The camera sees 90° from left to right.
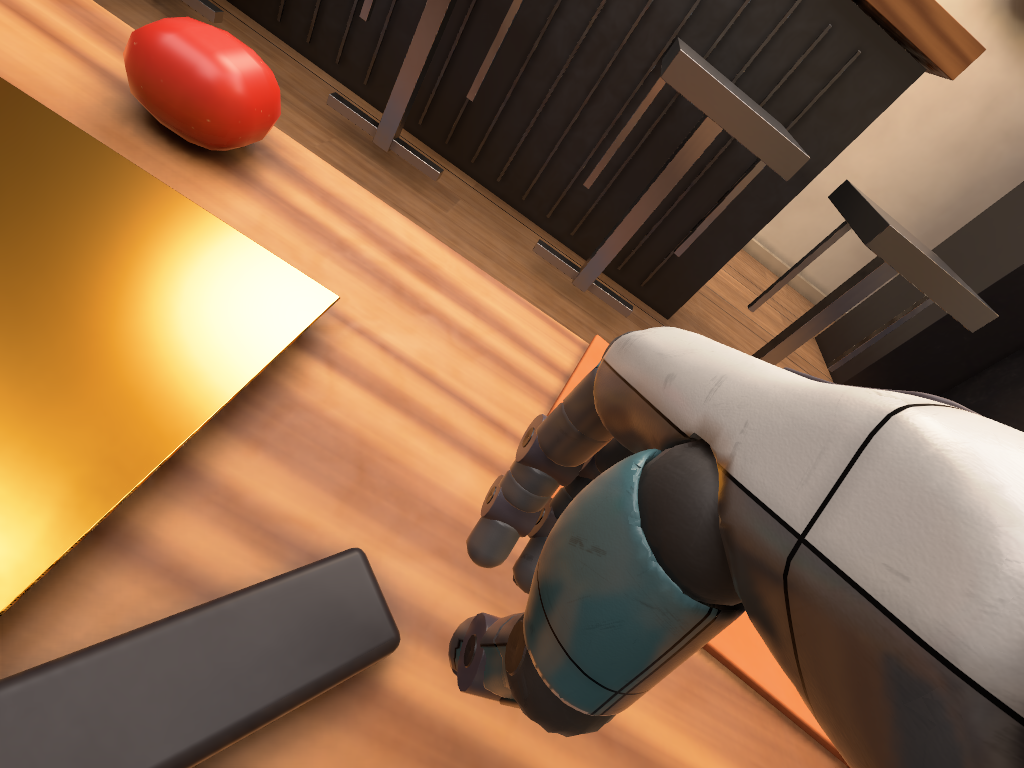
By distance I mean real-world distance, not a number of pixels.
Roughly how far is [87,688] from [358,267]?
29.4 cm

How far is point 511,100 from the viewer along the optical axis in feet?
5.27

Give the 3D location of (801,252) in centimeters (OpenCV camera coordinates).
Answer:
(181.8, -82.6, 323.2)

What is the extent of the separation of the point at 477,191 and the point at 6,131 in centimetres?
156.3

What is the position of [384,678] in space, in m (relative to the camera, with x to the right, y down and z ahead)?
(-0.056, 0.130, 0.228)

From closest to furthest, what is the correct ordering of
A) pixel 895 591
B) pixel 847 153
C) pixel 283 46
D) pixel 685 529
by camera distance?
pixel 895 591, pixel 685 529, pixel 283 46, pixel 847 153

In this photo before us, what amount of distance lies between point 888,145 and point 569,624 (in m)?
3.64

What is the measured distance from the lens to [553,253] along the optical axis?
60.66 inches

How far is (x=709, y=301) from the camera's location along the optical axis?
2.30 metres

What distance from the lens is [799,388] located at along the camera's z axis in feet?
0.29

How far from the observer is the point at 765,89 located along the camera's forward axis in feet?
4.71

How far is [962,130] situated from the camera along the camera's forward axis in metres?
2.69

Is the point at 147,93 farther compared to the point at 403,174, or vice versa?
the point at 403,174

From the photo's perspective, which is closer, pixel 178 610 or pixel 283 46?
pixel 178 610

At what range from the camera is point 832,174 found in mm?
2944

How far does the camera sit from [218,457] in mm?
249

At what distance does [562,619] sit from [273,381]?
240 mm

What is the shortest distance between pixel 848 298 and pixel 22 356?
1.65 meters

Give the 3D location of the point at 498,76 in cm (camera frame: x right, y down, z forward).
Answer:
(-4.1, -94.1, 157.5)

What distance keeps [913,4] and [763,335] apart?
1.38m

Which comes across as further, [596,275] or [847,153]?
[847,153]

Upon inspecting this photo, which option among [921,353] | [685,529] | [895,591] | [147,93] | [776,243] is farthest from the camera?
[776,243]

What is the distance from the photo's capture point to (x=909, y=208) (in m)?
2.95
